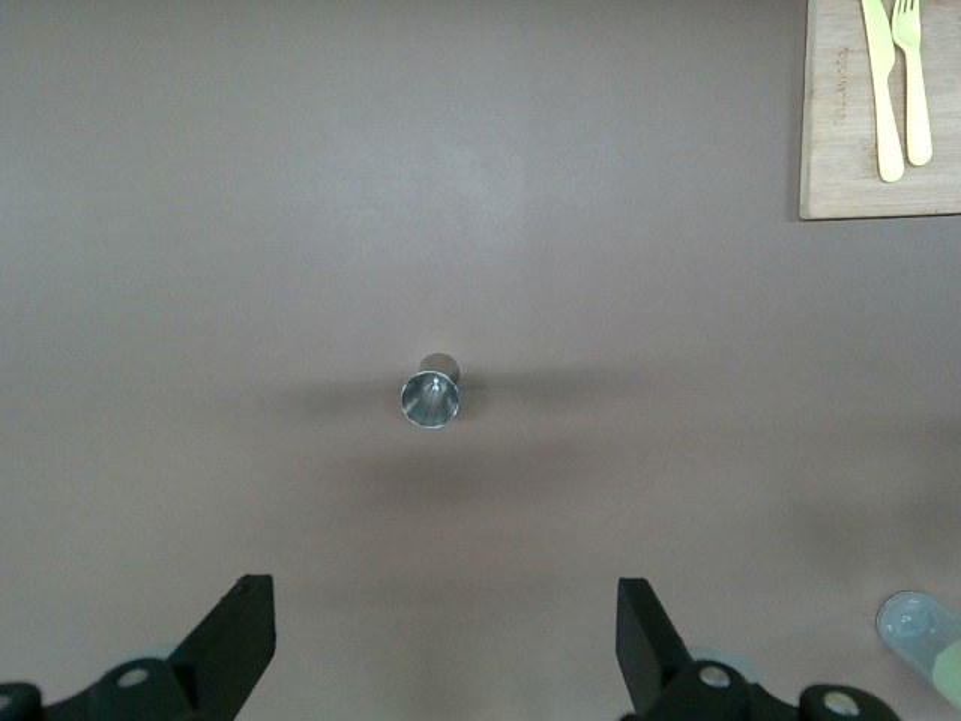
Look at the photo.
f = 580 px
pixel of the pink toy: not in the image
metal jigger pixel: (x=430, y=394)
